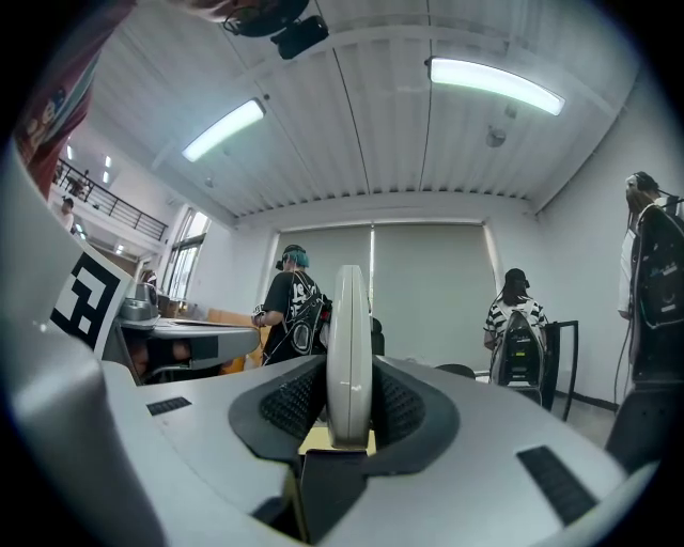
Along the camera's viewing axis, the spot at pixel (x=457, y=159) is 155 cm out.
The spot at pixel (x=336, y=243) appears at a camera distance of 265 cm.
The camera sees the spot at pixel (x=265, y=172) at a depth of 204 cm.
Straight-line distance, the spot at pixel (x=325, y=215) to the spot at pixel (x=336, y=243): 50 cm.
The spot at pixel (x=198, y=300) sits 294 cm from the camera.
